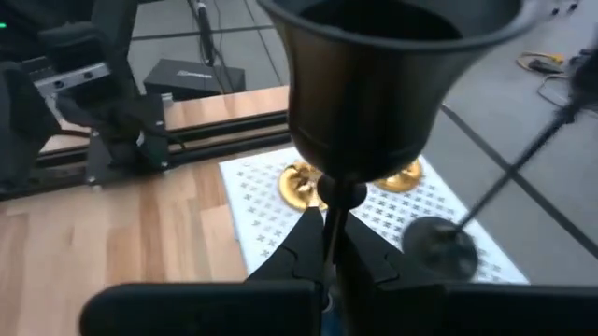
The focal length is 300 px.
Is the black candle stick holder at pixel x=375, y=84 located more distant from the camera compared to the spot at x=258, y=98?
no

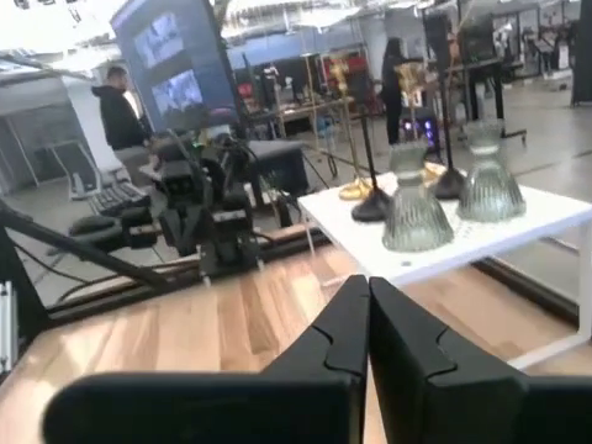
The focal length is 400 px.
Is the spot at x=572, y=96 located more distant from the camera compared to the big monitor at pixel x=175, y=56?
yes

